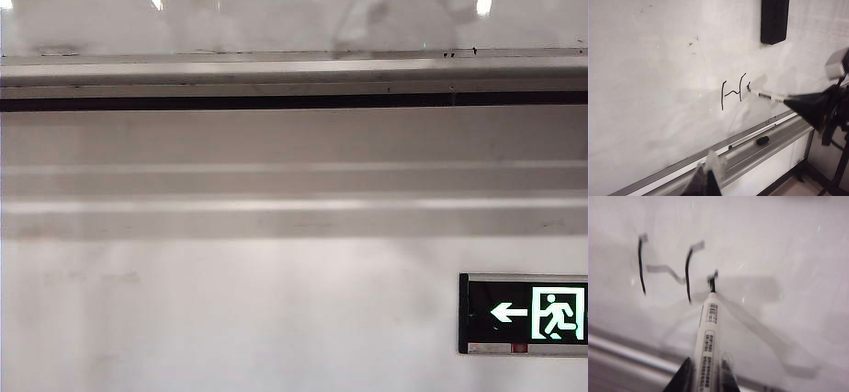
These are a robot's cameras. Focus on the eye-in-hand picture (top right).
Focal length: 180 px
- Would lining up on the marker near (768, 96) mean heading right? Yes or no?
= Yes.
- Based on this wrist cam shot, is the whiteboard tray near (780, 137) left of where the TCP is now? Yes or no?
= No.
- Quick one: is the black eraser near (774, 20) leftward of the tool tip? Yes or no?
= No.
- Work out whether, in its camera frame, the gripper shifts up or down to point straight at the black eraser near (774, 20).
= up
